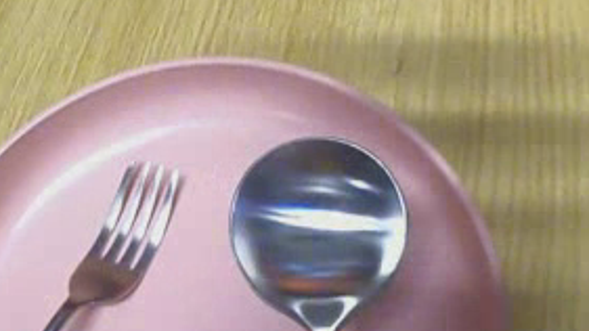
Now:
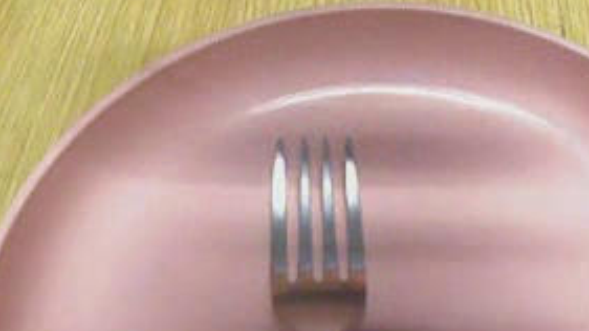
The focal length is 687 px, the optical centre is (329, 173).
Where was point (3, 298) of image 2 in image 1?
out of view
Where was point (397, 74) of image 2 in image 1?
[229, 113]
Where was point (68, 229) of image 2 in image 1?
out of view
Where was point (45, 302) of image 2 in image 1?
out of view
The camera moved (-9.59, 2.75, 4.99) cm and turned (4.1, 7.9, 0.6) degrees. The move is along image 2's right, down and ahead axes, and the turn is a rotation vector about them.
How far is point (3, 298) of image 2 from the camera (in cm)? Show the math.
In image 1: out of view, so can't triangulate
Depth: about 15.5 cm
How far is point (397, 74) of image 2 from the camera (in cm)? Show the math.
In image 1: (229, 113)
Lens distortion: too large to triangulate
Depth: about 20.7 cm
